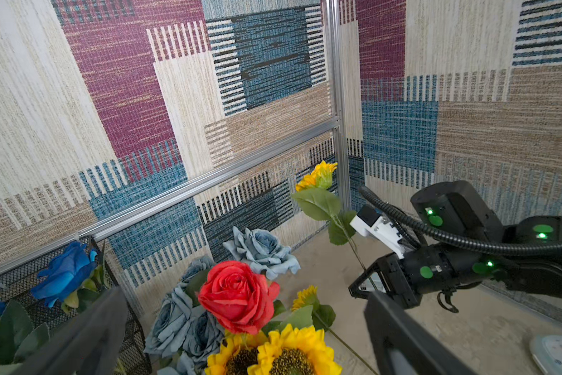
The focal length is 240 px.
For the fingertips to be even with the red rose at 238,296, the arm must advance 10.2 centimetres.
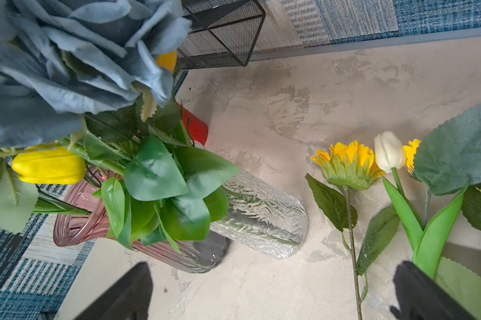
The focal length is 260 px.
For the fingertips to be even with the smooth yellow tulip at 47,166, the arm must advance 10.2 centimetres.
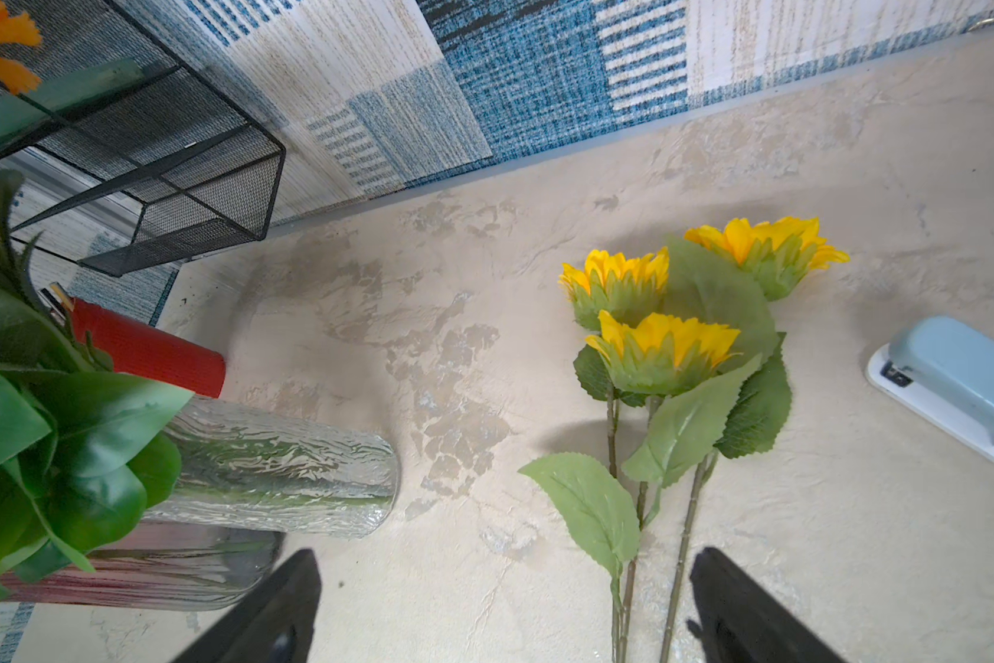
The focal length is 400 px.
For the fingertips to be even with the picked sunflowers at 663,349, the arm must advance 13.9 centimetres.
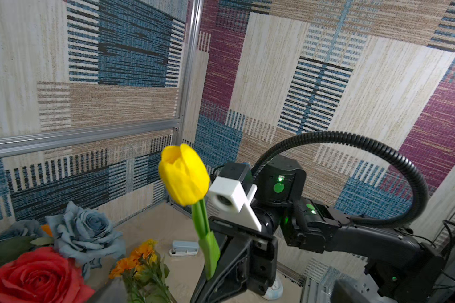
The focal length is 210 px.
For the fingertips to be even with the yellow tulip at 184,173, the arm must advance 6.7 centimetres.
